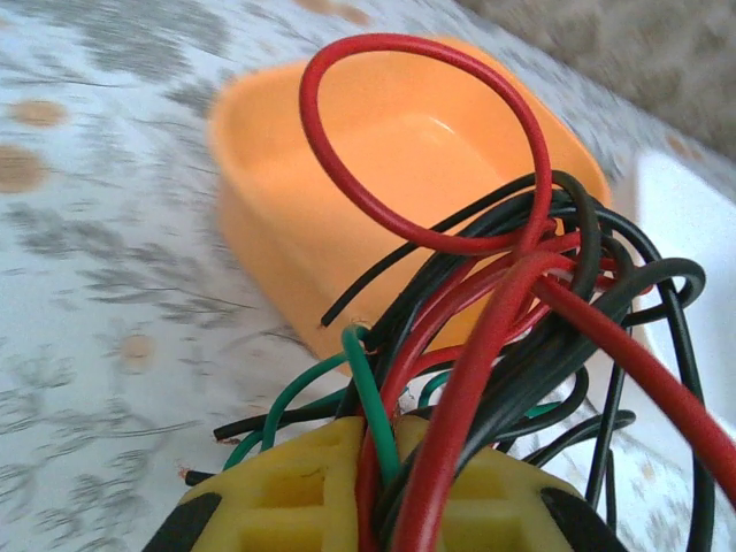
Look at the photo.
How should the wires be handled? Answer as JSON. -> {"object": "wires", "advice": "Grip the bundle firmly but gently, and lift slowly so loose strands don't slip out or snag."}
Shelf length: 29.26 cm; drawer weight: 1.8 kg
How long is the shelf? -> The shelf is 29.26 cm long.
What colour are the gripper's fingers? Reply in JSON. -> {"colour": "yellow"}
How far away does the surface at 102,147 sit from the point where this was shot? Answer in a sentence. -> Judging by eye, the surface at 102,147 is 0.227 m from the camera.
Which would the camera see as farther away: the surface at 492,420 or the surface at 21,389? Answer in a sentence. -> Measured from the camera, the farther of the surface at 492,420 and the surface at 21,389 is the surface at 21,389.
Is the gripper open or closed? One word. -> Closed
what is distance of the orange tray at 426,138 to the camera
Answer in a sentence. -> In this image, the depth of the orange tray at 426,138 is roughly 0.344 m.
